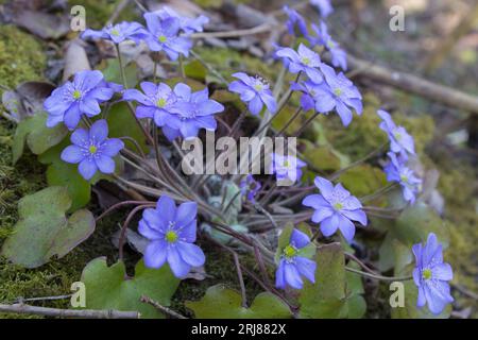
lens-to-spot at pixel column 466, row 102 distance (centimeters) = 49.4
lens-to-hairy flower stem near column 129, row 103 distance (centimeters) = 32.3
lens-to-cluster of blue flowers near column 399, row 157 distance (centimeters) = 37.1
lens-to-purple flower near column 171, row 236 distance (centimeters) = 28.9
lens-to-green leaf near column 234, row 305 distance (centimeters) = 31.2
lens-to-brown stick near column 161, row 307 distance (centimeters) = 30.7
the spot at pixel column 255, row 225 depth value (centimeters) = 35.5
